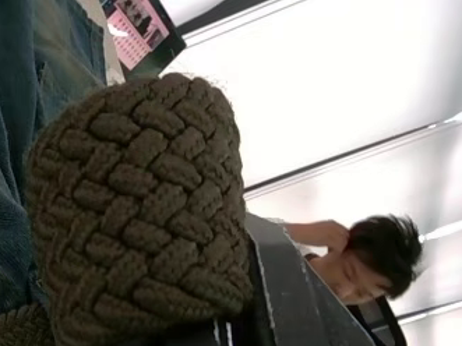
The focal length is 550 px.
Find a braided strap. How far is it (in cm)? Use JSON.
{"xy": [136, 202], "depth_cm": 6.7}
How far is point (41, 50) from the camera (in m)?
0.400
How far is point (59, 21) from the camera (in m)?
0.516
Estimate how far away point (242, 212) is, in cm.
7.5
